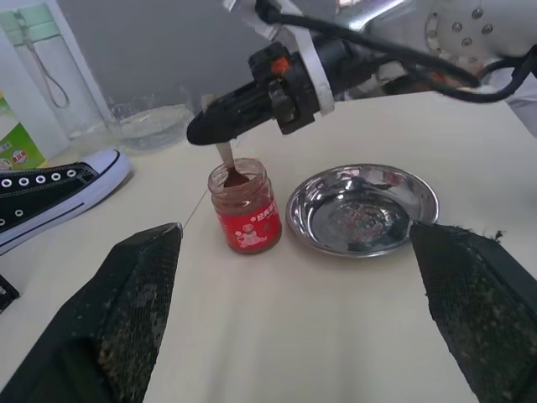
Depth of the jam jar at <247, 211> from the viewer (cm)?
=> 29 centimetres from the camera.
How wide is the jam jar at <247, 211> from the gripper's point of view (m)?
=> roughly 0.05 metres
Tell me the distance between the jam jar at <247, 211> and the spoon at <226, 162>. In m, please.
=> Estimated: 0.05 metres.
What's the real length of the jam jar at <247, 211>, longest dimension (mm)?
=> Around 97 millimetres long.
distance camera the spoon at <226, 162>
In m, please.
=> About 0.30 metres from the camera.
